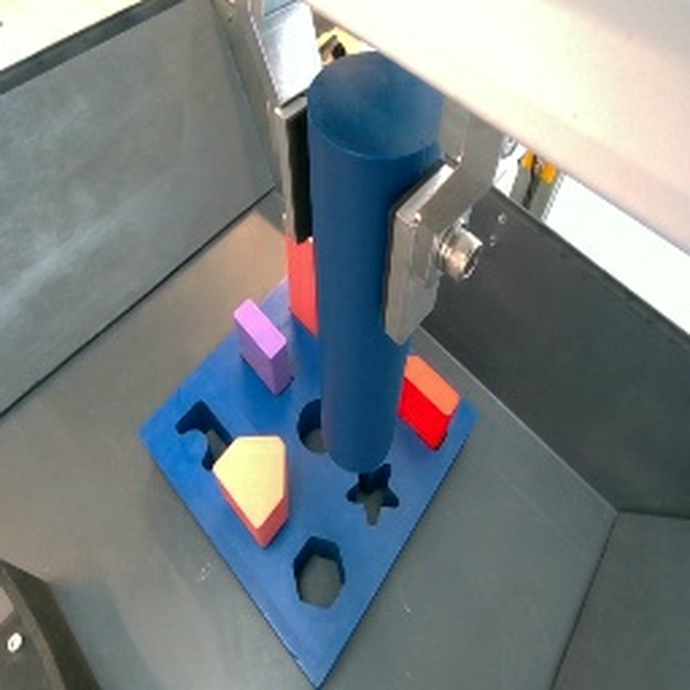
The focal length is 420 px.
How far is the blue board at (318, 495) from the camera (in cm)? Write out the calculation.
True size ≈ 23.5 cm
Edge pixels: (168, 399), (399, 548)
Size in the image = √((399 - 168)² + (548 - 399)²) = 275 px
Distance from the camera = focal length × true size / size in the image = 420 × 23.5 / 275 = 35.9 cm
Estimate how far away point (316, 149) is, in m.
0.116
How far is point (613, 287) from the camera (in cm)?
34.8
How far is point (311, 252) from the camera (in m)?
0.364
